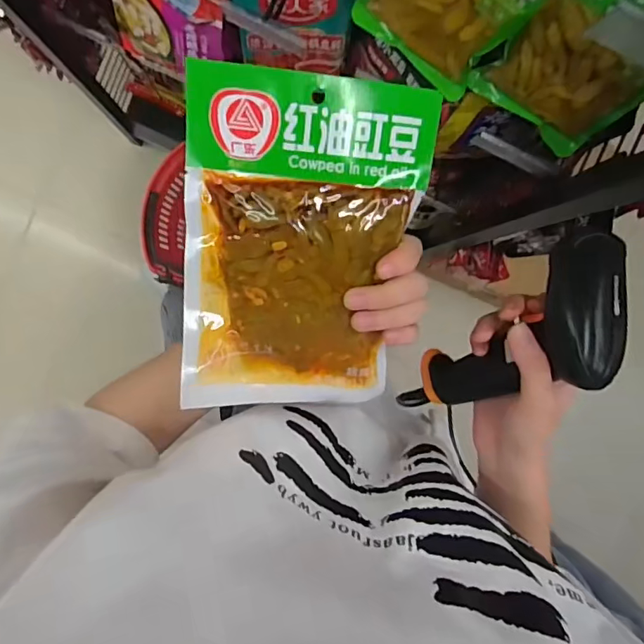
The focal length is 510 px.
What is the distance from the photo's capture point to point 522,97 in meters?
0.545

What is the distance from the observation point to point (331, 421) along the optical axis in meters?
0.404

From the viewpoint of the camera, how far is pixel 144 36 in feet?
2.360

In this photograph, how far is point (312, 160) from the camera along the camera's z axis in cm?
29.1

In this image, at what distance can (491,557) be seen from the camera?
297mm

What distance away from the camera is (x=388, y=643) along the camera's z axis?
231 mm

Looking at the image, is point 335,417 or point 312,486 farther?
point 335,417

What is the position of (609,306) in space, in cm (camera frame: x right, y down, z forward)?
(18.2, -1.0, 31.9)

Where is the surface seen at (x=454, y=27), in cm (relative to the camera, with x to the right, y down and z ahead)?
(12.7, -28.2, 48.4)

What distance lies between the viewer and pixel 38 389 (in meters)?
1.620

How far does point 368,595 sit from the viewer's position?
258mm

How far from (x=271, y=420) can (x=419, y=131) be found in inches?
8.31

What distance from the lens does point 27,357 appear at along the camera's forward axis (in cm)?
161.2

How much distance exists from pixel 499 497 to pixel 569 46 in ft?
1.357

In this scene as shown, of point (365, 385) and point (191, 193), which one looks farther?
point (365, 385)

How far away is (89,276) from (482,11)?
152.1 cm

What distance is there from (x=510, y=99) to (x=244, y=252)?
41.5cm

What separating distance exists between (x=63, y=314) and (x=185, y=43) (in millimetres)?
1216

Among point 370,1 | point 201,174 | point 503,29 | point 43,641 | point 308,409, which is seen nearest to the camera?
point 43,641

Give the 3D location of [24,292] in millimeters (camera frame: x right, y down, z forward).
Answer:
(-941, -95, 1601)

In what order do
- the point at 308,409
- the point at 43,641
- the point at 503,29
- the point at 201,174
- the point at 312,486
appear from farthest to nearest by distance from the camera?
the point at 503,29
the point at 308,409
the point at 312,486
the point at 201,174
the point at 43,641

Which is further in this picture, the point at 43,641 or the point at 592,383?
the point at 592,383
